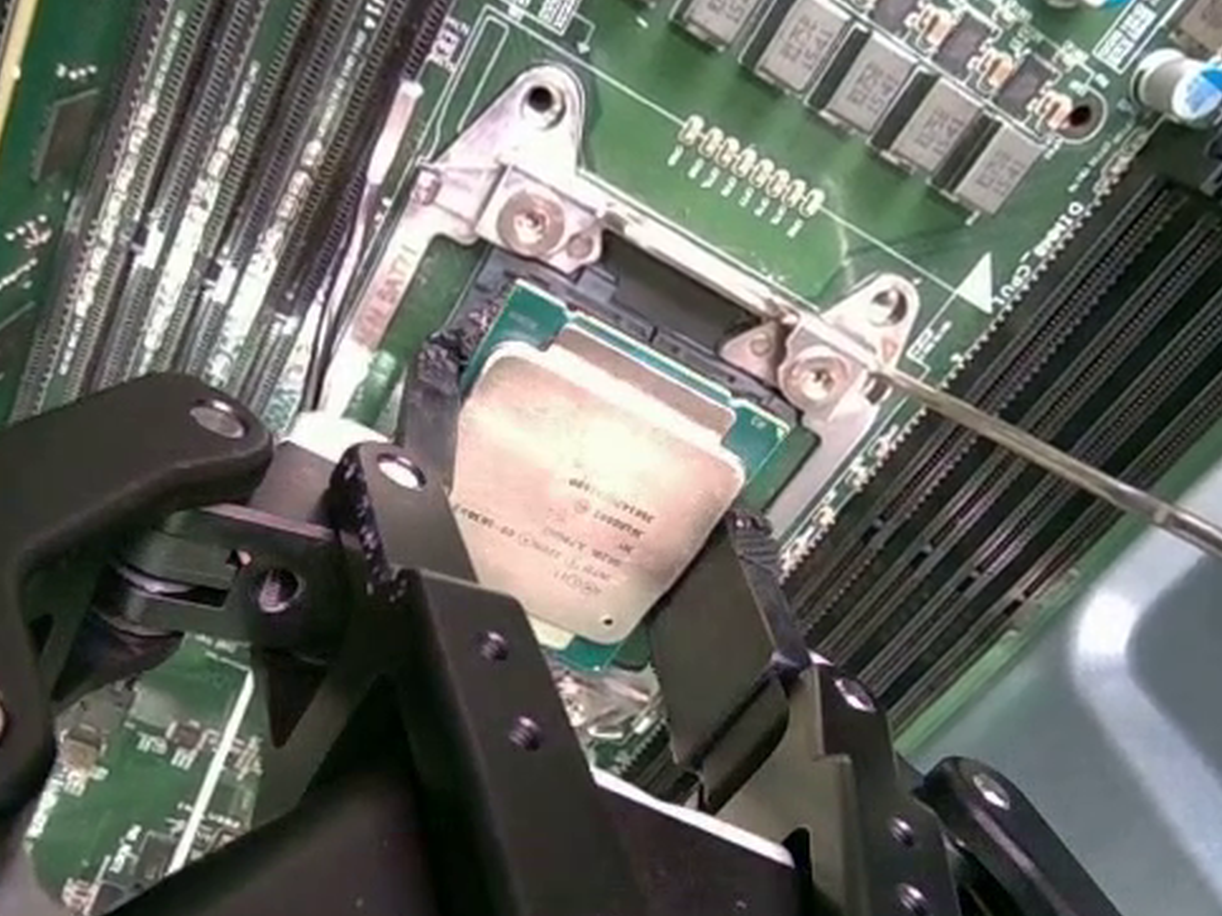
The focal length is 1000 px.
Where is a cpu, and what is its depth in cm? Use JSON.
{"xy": [598, 464], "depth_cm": 14.3}
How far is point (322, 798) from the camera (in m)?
0.08
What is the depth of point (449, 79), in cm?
12.5
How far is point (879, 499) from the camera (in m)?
0.16
